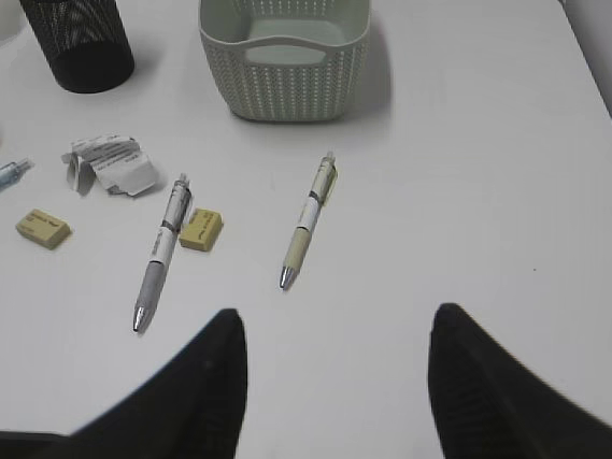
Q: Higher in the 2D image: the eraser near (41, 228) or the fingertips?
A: The eraser near (41, 228).
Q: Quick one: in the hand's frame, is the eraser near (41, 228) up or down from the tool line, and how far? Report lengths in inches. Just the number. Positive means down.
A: 3.4
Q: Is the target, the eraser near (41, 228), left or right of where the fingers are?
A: left
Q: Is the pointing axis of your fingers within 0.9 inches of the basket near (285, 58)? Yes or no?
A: No.
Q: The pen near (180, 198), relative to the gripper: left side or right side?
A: left
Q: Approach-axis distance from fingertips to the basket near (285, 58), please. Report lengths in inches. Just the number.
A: 15.3
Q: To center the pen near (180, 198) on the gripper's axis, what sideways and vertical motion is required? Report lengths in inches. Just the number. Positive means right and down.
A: -4.9, 2.9
